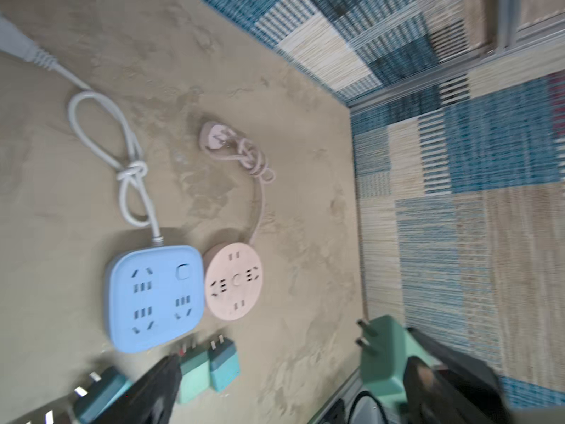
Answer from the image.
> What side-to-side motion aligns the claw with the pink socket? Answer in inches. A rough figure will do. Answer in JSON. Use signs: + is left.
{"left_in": 3}
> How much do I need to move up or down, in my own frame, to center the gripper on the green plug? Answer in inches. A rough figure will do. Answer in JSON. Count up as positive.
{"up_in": -2}
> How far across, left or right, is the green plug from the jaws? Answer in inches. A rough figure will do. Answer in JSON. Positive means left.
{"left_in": -2}
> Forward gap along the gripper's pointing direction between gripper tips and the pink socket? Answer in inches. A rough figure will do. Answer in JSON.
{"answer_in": 8}
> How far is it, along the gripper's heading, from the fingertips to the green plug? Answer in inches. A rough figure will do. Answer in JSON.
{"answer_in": 1}
